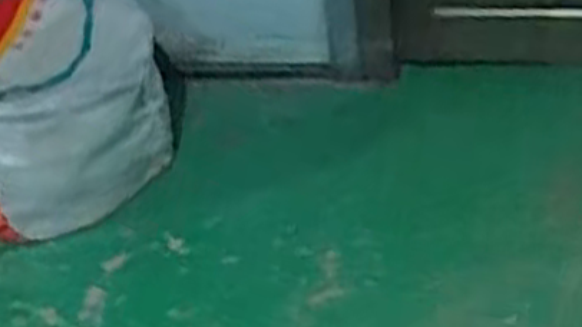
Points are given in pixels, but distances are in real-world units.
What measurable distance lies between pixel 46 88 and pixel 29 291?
0.240 metres

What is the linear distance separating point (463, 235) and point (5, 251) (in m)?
0.545

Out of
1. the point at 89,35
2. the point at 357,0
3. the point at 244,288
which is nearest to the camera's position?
the point at 244,288

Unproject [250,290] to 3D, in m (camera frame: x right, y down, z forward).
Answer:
(-0.045, 0.140, 1.229)

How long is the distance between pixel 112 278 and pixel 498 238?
439mm

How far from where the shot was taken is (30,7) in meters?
1.536

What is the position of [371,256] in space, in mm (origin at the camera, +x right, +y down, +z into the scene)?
(91, 104, 1249)

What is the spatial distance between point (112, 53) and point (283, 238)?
0.350m

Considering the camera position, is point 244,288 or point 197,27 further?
point 197,27

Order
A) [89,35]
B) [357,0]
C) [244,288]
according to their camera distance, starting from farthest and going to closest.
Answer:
[357,0] > [89,35] > [244,288]

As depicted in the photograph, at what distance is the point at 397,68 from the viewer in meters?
1.631

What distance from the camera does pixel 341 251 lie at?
125.2 centimetres

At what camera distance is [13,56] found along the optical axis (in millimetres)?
1398

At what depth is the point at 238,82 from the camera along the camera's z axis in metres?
1.638

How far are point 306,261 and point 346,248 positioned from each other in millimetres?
48

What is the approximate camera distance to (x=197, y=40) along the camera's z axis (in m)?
1.616

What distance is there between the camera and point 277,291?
48.08 inches

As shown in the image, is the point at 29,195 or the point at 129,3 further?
the point at 129,3

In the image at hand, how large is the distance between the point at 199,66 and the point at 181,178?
0.263 m

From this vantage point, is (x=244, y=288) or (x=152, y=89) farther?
(x=152, y=89)

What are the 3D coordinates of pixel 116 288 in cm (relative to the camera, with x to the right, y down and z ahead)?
(-19.6, 14.1, 125.4)

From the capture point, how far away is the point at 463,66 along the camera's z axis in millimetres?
1659

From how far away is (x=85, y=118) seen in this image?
4.347 feet
